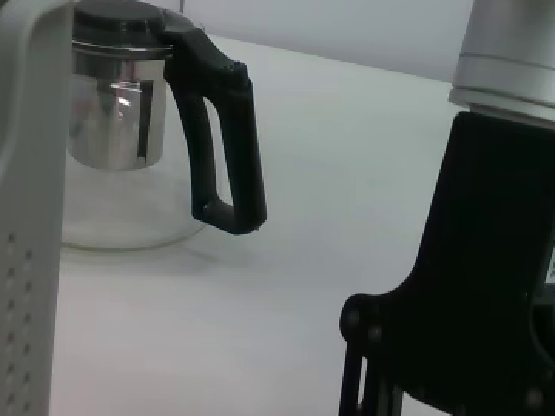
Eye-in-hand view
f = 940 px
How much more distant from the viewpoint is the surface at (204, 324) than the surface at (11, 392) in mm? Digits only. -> 194
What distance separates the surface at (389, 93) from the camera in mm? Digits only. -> 827
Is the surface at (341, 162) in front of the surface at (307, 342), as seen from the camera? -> no
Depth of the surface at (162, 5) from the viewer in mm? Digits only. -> 907
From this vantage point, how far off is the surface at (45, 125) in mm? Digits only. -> 255
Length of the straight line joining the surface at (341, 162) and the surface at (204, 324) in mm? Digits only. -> 236
